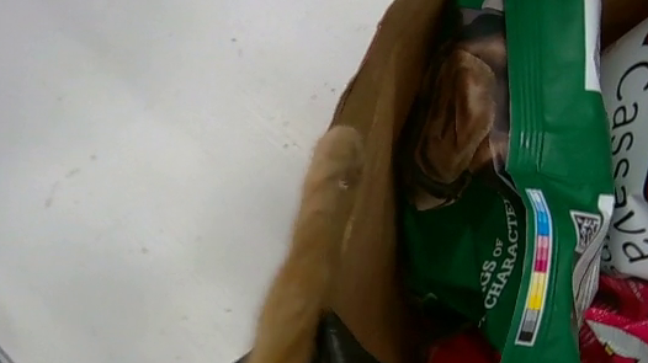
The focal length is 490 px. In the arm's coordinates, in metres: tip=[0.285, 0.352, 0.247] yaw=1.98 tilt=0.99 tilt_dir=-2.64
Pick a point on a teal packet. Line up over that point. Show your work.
Teal packet: pixel (505, 160)
Spot straight below the gripper: (354, 307)
Offset right in the picture ≈ 0.068 m
Offset up in the picture ≈ 0.053 m
Picture right, in the arm's axes = (cos(yaw), sin(yaw)) = (cos(1.98), sin(1.98)) = (-0.398, 0.917)
Picture up, in the arm's axes = (-sin(yaw), cos(yaw)) = (-0.917, -0.398)
Move = offset right × picture right + offset up × picture up = 0.068 × (-0.398, 0.917) + 0.053 × (-0.917, -0.398) = (-0.076, 0.041) m
New position = tip + move = (0.285, 0.352) + (-0.076, 0.041) = (0.209, 0.393) m
Length of the move = √((-0.076)² + 0.041²) = 0.086 m
Already lined up (within 0.02 m)? 0.086 ≥ 0.02, so no
